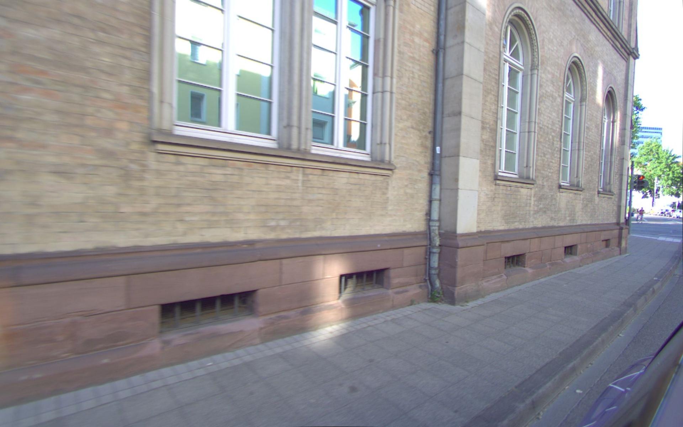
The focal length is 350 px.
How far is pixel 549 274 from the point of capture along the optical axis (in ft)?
22.6

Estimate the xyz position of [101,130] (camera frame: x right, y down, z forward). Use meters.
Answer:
(-1.70, -0.55, 2.55)

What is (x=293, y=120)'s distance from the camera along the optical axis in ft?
11.8

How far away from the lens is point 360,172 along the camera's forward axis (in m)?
4.20

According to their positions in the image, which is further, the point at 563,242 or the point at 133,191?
the point at 563,242

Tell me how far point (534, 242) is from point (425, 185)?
2944mm

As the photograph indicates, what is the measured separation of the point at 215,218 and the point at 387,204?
222cm

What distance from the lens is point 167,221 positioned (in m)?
2.86

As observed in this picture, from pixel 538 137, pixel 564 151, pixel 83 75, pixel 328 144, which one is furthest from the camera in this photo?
pixel 564 151

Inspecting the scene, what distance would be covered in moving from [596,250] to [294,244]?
29.0 ft

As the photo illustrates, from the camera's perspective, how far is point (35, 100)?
230 cm

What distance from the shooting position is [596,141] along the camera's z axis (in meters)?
8.87

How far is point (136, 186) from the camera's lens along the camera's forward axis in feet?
8.79

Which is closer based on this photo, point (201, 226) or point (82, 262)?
point (82, 262)

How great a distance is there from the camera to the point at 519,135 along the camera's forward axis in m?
6.68

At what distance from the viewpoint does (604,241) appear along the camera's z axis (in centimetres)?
960

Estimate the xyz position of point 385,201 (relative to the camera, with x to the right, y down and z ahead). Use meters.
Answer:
(0.62, -0.10, 4.49)

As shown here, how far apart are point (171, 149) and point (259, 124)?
1.12 m

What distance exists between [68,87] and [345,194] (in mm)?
2620

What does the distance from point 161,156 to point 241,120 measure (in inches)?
41.4

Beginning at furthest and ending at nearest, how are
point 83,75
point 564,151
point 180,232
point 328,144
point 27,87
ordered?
point 564,151
point 328,144
point 180,232
point 83,75
point 27,87

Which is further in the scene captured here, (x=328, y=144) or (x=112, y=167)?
(x=328, y=144)

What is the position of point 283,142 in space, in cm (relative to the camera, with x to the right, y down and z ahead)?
(-55, -66, 363)
